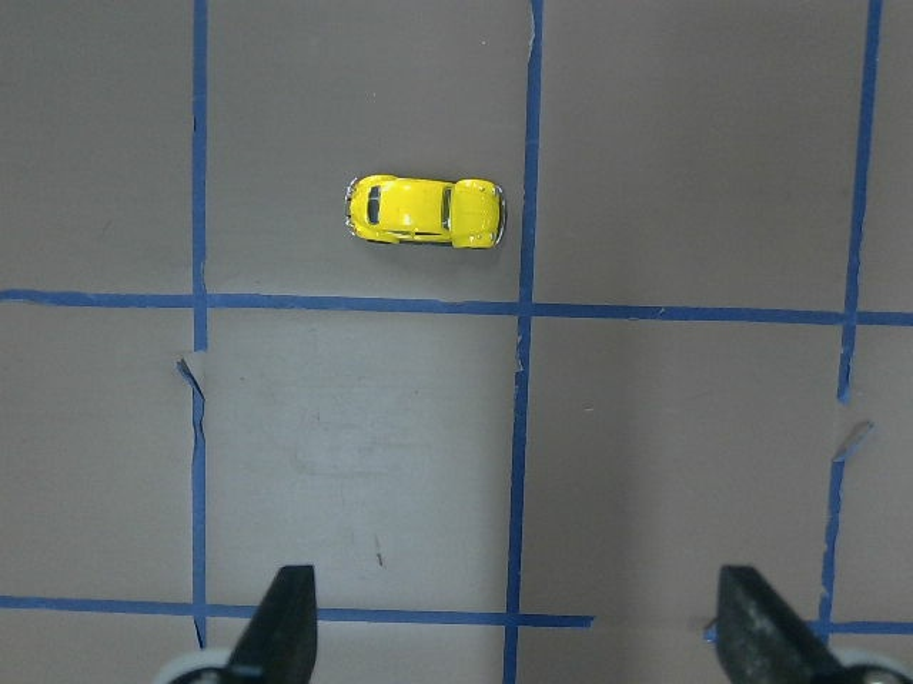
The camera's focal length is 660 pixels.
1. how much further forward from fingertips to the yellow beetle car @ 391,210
Around 298 mm to go.
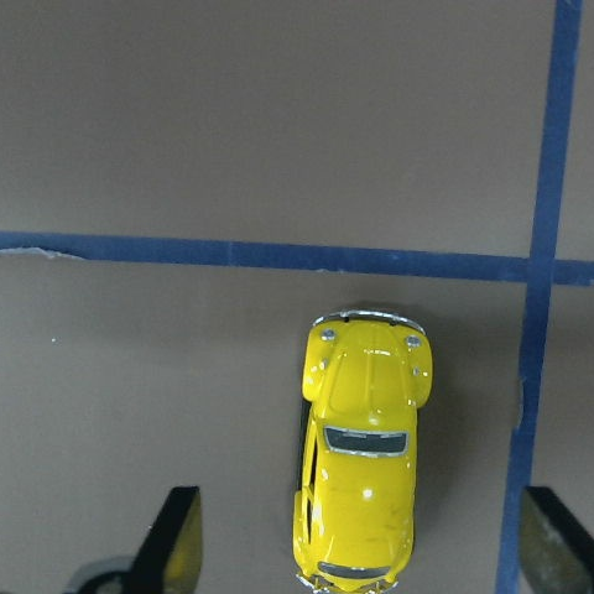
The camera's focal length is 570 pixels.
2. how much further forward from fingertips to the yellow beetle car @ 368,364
Around 47 mm to go.
